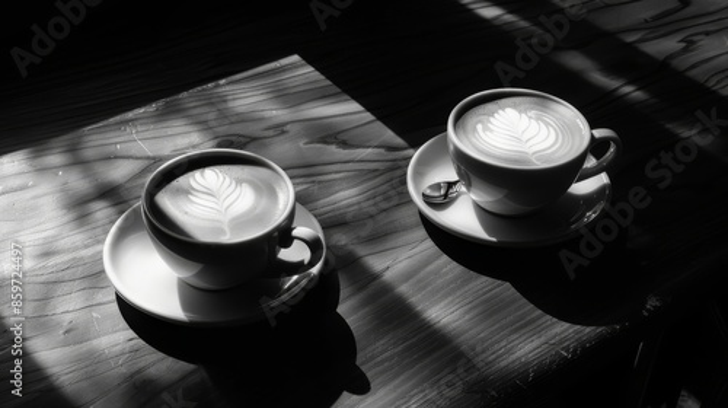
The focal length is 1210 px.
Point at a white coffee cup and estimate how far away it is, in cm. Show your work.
Position in the image: (523, 149)
Edge pixels: (447, 144), (619, 152)
Apparent span = √((619 − 447)² + (152 − 144)²) = 172 px
Physical span ≈ 12.5 cm
Depth = focal length × physical span ÷ apparent span = 1210 × 12.5 ÷ 172 = 87.9 cm
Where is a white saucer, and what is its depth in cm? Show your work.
Position in the image: (191, 300)
Edge pixels: (107, 271), (307, 289)
Apparent span = √((307 − 107)² + (289 − 271)²) = 201 px
Physical span ≈ 13.6 cm
Depth = focal length × physical span ÷ apparent span = 1210 × 13.6 ÷ 201 = 81.9 cm
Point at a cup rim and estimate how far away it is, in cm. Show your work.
Position in the image: (206, 155)
Edge pixels: (141, 194), (294, 197)
Apparent span = √((294 − 141)² + (197 − 194)²) = 153 px
Physical span ≈ 10.2 cm
Depth = focal length × physical span ÷ apparent span = 1210 × 10.2 ÷ 153 = 80.7 cm
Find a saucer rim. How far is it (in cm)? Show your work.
Position in the image: (192, 318)
Edge pixels: (105, 274), (312, 286)
Apparent span = √((312 − 105)² + (286 − 274)²) = 207 px
Physical span ≈ 14.1 cm
Depth = focal length × physical span ÷ apparent span = 1210 × 14.1 ÷ 207 = 82.4 cm
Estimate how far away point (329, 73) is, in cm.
107.9
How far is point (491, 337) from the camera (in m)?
0.827
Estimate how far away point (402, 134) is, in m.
0.996
